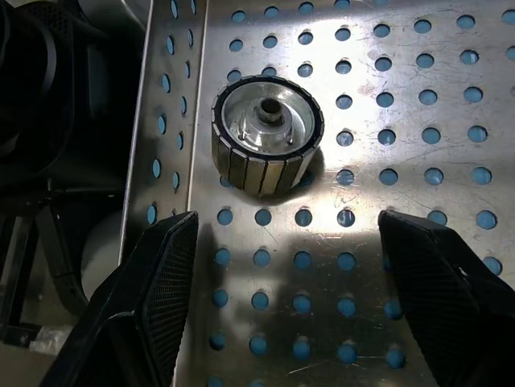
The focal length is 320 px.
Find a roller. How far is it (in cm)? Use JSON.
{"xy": [267, 132], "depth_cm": 10.2}
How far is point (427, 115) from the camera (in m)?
0.121
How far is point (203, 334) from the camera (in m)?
0.108
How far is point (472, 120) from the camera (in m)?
0.119
